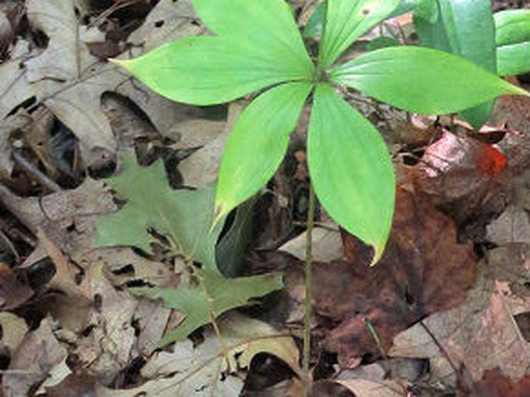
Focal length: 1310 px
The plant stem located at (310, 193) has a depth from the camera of 64.6 cm.
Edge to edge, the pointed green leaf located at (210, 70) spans 3.0 cm.
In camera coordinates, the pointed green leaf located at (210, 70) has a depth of 59.1 cm.
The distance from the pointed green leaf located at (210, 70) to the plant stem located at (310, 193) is 9.4 cm.
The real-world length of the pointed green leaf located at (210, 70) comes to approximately 8.4 cm.
